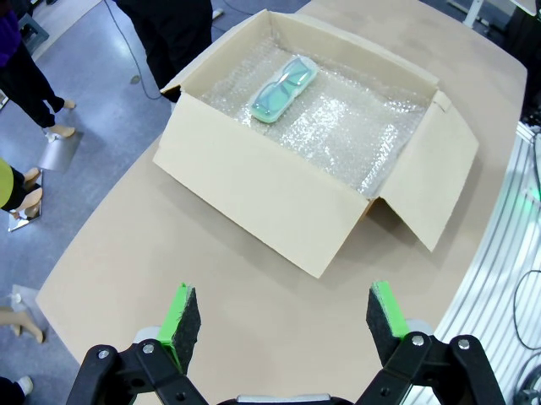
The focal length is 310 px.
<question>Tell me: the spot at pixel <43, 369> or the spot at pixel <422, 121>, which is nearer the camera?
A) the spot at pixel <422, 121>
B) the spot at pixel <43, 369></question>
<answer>A</answer>
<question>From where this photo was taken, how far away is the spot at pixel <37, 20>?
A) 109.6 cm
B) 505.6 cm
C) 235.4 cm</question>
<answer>C</answer>
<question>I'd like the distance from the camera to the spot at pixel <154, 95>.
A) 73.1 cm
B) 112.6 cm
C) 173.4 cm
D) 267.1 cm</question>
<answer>C</answer>
